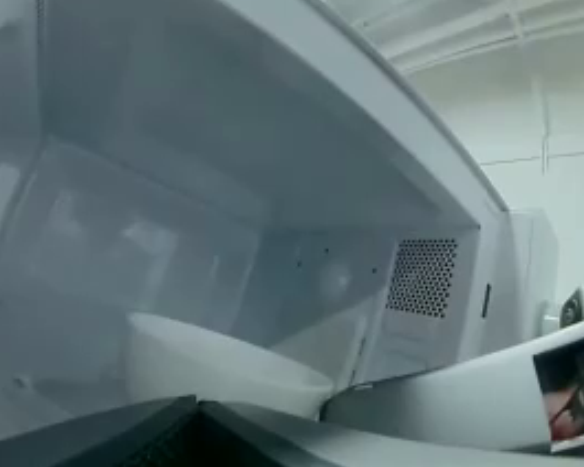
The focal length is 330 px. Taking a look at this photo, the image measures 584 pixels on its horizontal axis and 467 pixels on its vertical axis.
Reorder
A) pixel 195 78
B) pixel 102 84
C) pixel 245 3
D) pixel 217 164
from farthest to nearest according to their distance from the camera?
pixel 217 164, pixel 102 84, pixel 195 78, pixel 245 3

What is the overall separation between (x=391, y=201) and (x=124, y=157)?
0.797ft

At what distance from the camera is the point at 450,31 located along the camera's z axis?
1975 mm

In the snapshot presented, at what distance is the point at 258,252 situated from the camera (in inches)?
16.35

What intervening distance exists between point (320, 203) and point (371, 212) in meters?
0.042

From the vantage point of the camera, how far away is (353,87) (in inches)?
5.62

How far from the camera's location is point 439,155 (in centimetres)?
18.9

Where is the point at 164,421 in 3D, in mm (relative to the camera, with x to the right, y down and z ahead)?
(-34, 55, 83)

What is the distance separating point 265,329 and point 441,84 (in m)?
2.790

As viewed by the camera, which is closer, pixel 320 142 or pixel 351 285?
pixel 320 142

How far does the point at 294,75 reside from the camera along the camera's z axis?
13.5 centimetres

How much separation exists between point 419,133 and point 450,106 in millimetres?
2629

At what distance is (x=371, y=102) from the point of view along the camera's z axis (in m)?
0.150

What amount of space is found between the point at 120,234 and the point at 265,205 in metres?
0.159

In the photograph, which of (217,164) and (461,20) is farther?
(461,20)

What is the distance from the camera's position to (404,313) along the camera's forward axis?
0.245 m

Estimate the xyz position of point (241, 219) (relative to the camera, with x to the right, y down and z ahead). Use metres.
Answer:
(-0.060, -0.017, 0.395)

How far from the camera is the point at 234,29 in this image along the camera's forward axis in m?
0.114

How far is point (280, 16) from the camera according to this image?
0.118 m

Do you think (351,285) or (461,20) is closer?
(351,285)

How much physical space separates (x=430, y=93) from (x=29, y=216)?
2.881m

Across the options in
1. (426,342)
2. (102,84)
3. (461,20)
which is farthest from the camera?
(461,20)

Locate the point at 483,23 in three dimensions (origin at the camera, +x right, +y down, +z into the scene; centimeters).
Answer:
(122.6, -124.9, 180.2)
